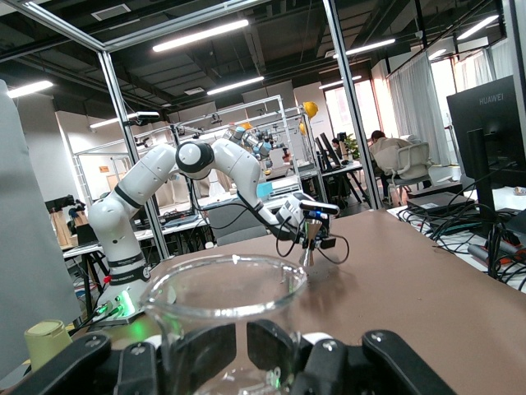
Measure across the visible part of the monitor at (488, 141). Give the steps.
Real size: about 30.7 cm
Edges: (479, 85), (495, 184)
Apparent size = sqrt((495 - 479)^2 + (184 - 85)^2) = 100 px
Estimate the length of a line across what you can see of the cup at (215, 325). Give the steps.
Real size: about 4.2 cm
Edges: (159, 325), (292, 325)
Apparent size = 292 - 159 = 133 px
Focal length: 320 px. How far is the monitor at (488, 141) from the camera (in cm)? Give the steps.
Depth = focal length * real size / apparent size = 320 * 30.7 / 100 = 98.2 cm
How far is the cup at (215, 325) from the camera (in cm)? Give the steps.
Depth = focal length * real size / apparent size = 320 * 4.2 / 133 = 10.1 cm
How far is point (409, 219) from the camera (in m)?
1.33
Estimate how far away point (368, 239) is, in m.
1.20
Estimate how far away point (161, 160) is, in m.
1.06
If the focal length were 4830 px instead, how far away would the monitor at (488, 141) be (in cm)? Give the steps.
Depth = focal length * real size / apparent size = 4830 * 30.7 / 100 = 1482.8 cm
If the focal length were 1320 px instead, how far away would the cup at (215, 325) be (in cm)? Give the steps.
Depth = focal length * real size / apparent size = 1320 * 4.2 / 133 = 41.7 cm
